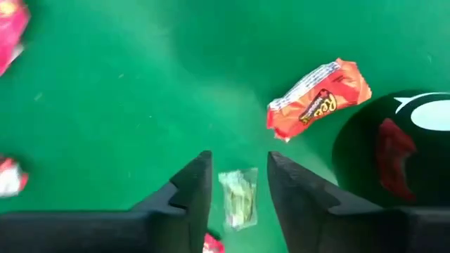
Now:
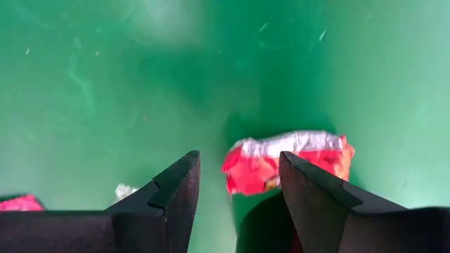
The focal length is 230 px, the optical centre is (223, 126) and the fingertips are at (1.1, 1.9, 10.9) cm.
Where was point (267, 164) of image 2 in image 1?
[294, 108]
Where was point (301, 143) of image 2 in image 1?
[311, 81]
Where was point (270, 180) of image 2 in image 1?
[304, 115]
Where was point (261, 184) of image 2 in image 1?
[298, 122]
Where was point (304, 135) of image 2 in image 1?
[310, 75]
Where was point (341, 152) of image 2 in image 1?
[341, 69]
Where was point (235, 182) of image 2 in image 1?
[281, 130]
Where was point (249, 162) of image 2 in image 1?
[280, 112]
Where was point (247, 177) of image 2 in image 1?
[286, 123]
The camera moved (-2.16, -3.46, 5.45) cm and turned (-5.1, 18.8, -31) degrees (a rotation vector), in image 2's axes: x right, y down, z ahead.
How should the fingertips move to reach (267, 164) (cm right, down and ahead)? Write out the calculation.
In image 1: (294, 108)
Lens distortion: small
With the camera's turn undone = (294, 108) rotated by (5.1, -18.8, 31) degrees = (224, 107)
Shift in y = 107 - 164 = -57 px
Pixels from centre = 107 - 126 = -19 px
Depth = (focal length * move down - pixels from centre * move ahead) / shift = (230 * (-3.46) - (-19) * 5.45) / (-57) = (-795.8 - (-103.55)) / (-57) = -692.25 / (-57) = 12.1 cm
Right of the camera = (x - centre x) * depth / focal length = (267 - 223) * 12.1 / 230 = 2.3 cm
Down from the camera = (y - centre y) * depth / focal length = (164 - 126) * 12.1 / 230 = 2.0 cm
From the fingertips = (right, down, depth) - fingertips = (2.3, 2.0, 12.1) - (1.1, 1.9, 10.9) = (1.2, 0.1, 1.2) cm
Would the fingertips close on that exact spot? maybe
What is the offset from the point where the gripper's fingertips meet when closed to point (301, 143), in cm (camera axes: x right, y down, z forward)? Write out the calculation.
In image 1: (311, 81)
Lens distortion: small
With the camera's turn undone = (311, 81) rotated by (5.1, -18.8, 31) degrees = (250, 94)
Shift in x = 250 - 301 = -51 px
Pixels from centre = 250 - 223 = 27 px
Depth = (focal length * move right - pixels from centre * move ahead) / shift = (230 * (-2.16) - 27 * 5.45) / (-51) = (-496.8 - 147.15) / (-51) = -643.95 / (-51) = 12.6 cm
Right of the camera = (x - centre x) * depth / focal length = (301 - 223) * 12.6 / 230 = 4.3 cm
Down from the camera = (y - centre y) * depth / focal length = (143 - 126) * 12.6 / 230 = 0.9 cm
From the fingertips = (right, down, depth) - fingertips = (4.3, 0.9, 12.6) - (1.1, 1.9, 10.9) = (3.2, -1.0, 1.7) cm
Would the fingertips close on that exact spot? no
